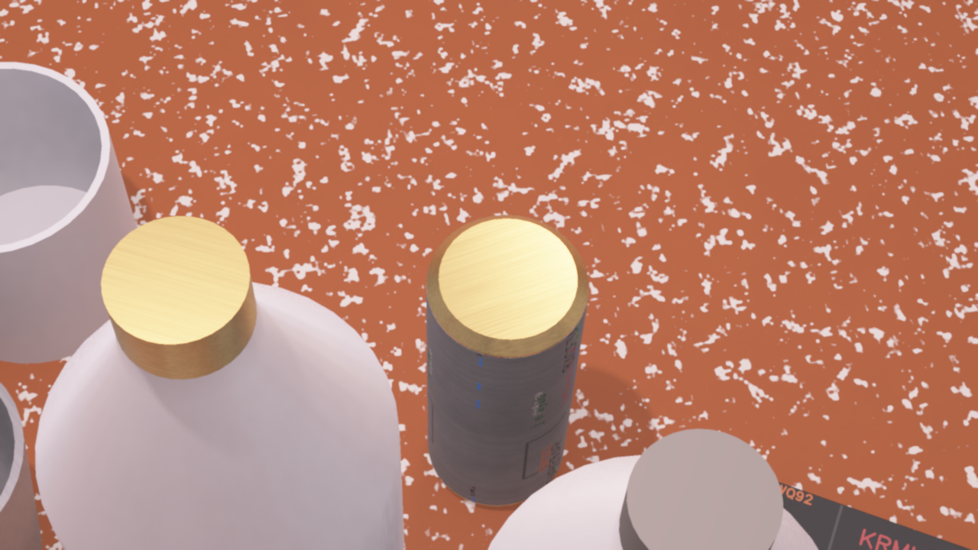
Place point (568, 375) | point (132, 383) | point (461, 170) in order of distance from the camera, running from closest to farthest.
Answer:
point (132, 383) < point (568, 375) < point (461, 170)

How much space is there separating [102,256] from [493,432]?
17.0 cm

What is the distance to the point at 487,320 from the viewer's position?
0.546 metres

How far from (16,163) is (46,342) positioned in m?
0.082

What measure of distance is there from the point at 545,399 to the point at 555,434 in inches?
1.63

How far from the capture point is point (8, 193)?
717 mm

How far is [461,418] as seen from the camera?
1.951 feet

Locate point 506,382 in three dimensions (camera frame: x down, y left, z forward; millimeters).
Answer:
(35, -6, 560)

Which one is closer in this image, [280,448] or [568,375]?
[280,448]

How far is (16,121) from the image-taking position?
2.227 ft

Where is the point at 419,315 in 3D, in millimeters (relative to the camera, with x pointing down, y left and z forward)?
(17, 28, 698)

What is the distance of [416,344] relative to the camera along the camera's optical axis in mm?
691

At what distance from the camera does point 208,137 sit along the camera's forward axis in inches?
29.08

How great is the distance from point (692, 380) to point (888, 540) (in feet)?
0.362

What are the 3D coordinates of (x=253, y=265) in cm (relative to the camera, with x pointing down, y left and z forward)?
(-0.4, 9.8, 70.8)

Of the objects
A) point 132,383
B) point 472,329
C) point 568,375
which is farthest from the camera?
point 568,375

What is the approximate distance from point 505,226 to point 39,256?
0.177 meters

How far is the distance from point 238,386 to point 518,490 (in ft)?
0.957

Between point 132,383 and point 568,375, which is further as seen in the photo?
point 568,375

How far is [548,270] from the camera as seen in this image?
0.556 meters

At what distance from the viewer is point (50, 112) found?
0.671 meters

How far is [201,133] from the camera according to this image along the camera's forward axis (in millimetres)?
740

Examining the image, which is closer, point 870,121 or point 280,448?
point 280,448
